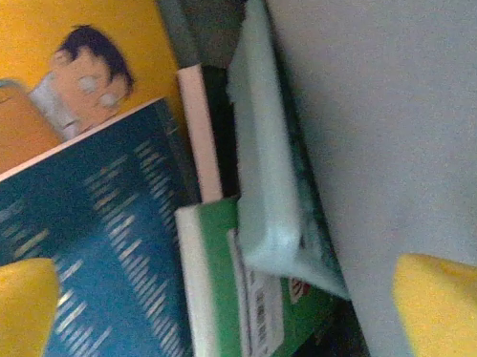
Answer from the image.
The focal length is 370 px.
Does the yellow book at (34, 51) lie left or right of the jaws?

left

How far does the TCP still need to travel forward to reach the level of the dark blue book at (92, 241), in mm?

41 mm

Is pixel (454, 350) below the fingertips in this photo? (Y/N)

Y

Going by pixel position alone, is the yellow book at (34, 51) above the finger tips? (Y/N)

Y

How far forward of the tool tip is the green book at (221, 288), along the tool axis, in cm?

4.7 cm

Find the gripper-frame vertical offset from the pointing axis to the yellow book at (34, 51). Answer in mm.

39 mm up

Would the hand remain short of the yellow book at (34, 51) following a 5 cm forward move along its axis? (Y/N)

Y

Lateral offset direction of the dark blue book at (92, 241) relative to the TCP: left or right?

left

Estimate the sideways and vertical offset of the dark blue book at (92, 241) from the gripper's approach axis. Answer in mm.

51 mm to the left and 27 mm down

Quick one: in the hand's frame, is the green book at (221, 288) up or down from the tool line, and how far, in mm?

58 mm down

